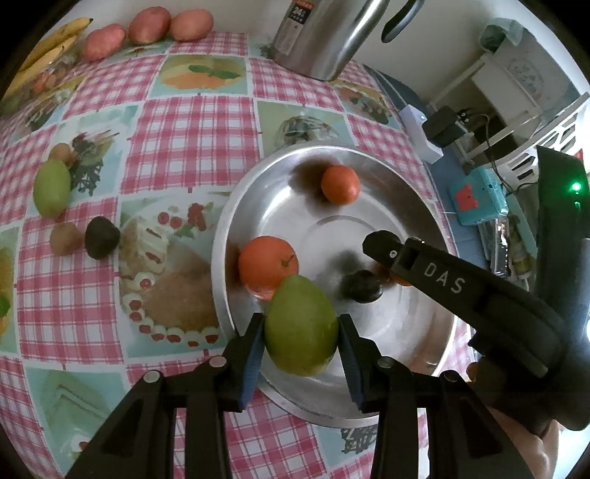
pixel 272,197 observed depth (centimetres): 17
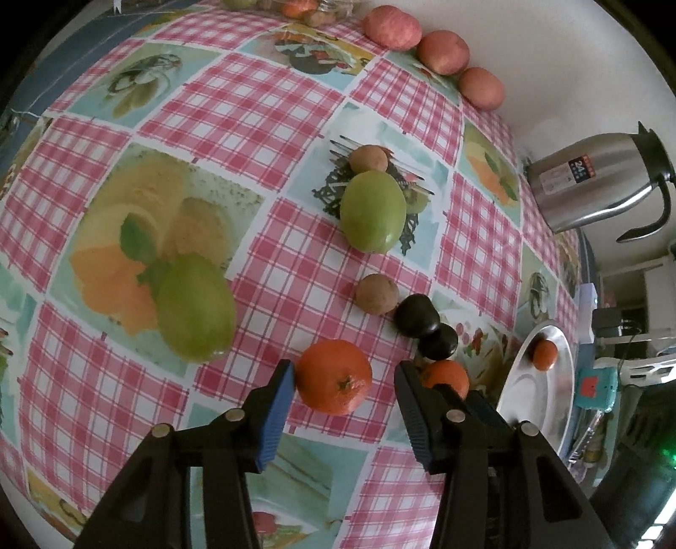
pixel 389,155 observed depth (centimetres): 19
